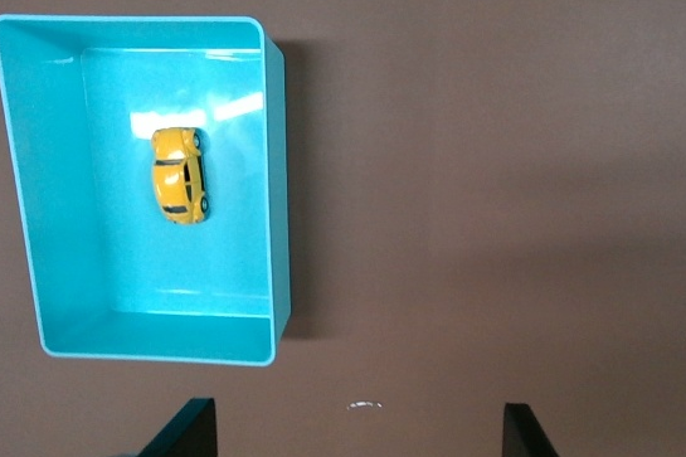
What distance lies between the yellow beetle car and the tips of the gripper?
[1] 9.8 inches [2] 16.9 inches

2

